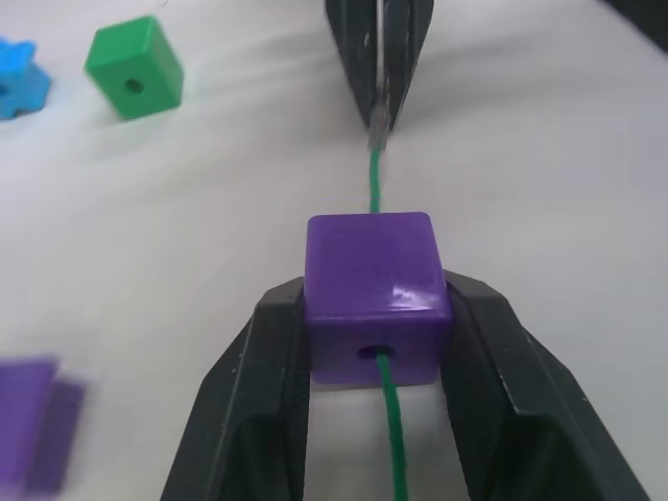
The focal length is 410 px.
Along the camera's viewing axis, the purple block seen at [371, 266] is 8.3 centimeters out.
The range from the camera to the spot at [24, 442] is 9.9 centimeters.
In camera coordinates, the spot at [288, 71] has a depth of 18.5 centimeters.
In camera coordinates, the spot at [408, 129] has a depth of 14.6 centimeters.
